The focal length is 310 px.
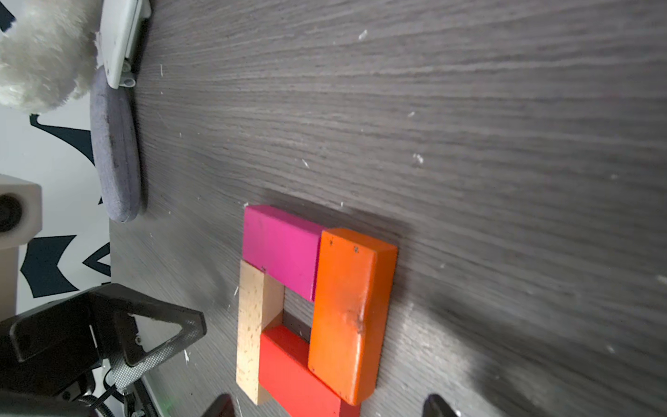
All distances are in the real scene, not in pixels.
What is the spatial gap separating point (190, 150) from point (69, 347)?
147 mm

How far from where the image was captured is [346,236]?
0.124 m

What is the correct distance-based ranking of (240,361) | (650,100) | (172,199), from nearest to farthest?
(650,100)
(240,361)
(172,199)

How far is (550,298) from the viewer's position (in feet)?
0.277

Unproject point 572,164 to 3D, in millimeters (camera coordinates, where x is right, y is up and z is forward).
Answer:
(61, 10, 81)

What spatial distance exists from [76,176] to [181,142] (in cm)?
40.0

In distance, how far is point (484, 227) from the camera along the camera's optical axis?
0.096m

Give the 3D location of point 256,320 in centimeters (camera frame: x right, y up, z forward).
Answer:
(-4.3, -5.7, 16.8)

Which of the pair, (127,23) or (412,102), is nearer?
(412,102)

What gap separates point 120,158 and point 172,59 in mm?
128

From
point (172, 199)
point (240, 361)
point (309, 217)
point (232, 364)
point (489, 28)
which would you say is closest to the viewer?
point (489, 28)

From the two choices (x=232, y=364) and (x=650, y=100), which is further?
(x=232, y=364)

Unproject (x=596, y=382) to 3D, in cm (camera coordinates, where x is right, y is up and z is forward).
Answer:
(6.7, -4.2, 7.7)

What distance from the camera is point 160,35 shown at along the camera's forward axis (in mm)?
289

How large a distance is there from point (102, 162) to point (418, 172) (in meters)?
0.358

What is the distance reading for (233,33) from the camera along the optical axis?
0.645ft

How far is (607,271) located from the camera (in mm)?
76

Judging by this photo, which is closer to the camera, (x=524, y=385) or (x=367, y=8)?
(x=524, y=385)

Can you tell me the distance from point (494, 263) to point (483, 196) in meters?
0.019

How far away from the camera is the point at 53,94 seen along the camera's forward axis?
32.8cm

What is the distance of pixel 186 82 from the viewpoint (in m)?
0.252

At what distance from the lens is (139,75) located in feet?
1.125

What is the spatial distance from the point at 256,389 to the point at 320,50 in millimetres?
166
